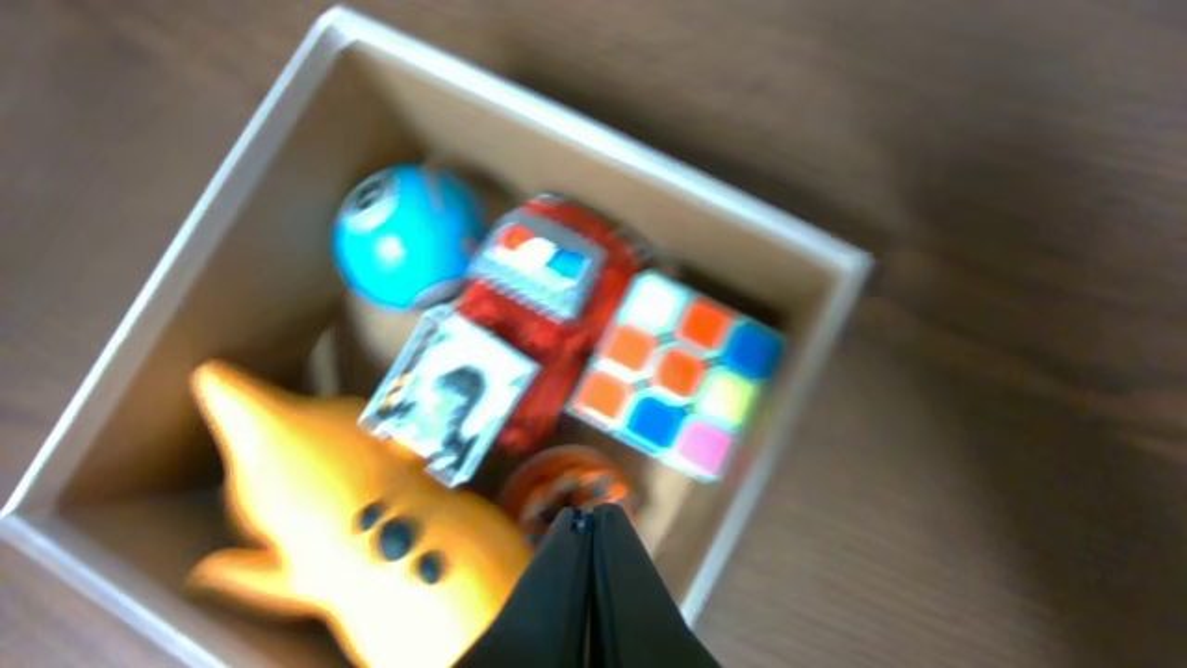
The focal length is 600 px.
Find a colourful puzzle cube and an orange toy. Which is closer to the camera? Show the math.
Colourful puzzle cube: pixel (687, 359), depth ≈ 20.6 cm
Orange toy: pixel (390, 555), depth ≈ 17.8 cm
Compare the depths: 17.8 < 20.6
Closer: orange toy
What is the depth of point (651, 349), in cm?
20.6
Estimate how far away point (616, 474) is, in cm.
23.6
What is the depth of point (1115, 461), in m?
0.25
